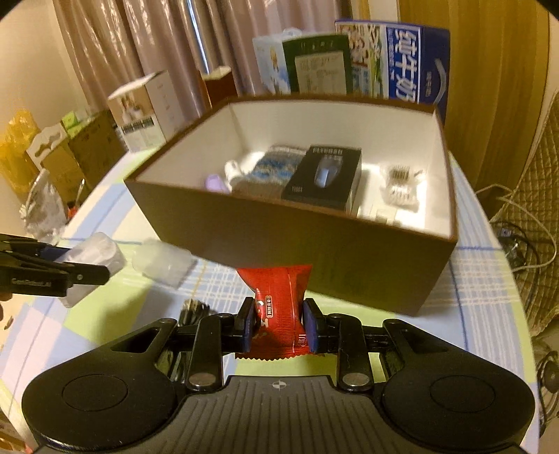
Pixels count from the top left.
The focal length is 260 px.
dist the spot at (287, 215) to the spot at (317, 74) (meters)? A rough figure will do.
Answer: About 0.35 meters, straight-line.
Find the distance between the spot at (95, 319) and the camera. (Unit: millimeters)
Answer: Approximately 282 millimeters.
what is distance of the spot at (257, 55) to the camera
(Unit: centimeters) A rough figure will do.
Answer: Estimated at 52 centimeters.
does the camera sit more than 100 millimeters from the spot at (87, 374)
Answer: No
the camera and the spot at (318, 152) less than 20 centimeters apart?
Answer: No
